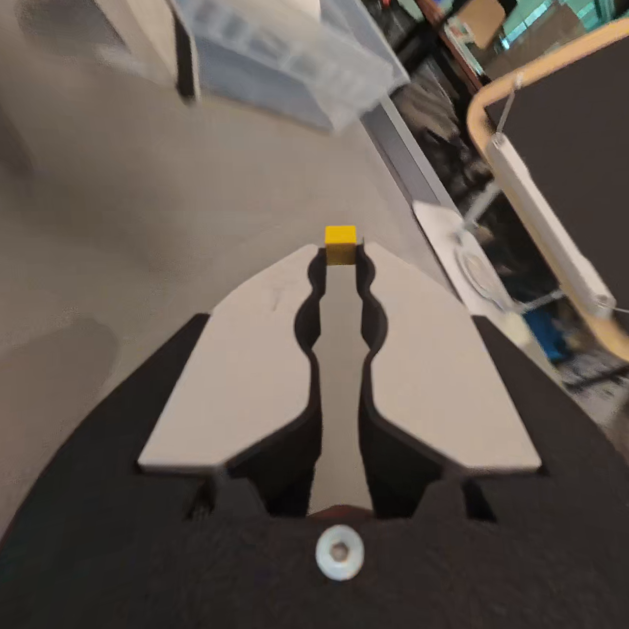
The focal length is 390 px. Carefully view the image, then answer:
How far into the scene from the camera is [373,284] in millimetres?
103

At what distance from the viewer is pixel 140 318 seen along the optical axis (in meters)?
0.202

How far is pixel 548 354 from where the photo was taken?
6.325 feet

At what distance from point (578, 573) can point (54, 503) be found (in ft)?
0.233

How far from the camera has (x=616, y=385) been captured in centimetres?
193.9

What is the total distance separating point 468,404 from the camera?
73 millimetres

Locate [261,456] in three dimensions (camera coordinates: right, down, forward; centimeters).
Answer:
(-0.8, 2.3, 6.9)

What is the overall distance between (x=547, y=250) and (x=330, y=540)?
415 mm

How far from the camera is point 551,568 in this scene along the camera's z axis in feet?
0.160

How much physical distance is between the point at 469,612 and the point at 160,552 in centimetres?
3.7

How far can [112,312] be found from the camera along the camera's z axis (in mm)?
194

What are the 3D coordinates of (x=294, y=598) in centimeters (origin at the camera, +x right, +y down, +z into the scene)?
(-0.2, 3.2, 4.9)

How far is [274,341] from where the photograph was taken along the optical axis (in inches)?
3.47

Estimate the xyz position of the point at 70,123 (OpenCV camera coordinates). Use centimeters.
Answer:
(-13.6, -11.0, 22.6)

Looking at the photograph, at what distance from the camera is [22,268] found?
17.8 cm
